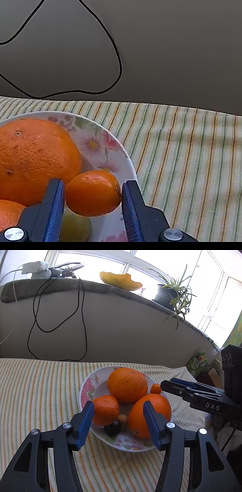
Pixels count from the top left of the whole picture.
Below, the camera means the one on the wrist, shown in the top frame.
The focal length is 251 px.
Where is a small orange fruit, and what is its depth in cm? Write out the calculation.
Location: (92, 192)
Edge pixels: (89, 170), (96, 216)
Apparent span = √((96 - 89)² + (216 - 170)²) = 47 px
Actual span ≈ 2.1 cm
Distance from the camera = focal length × actual span / apparent span = 251 × 2.1 / 47 = 11.2 cm
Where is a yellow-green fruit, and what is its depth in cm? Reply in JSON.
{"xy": [75, 230], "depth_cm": 14.0}
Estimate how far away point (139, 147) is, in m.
0.21
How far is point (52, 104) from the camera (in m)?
0.27
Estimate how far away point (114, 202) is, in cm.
10.5
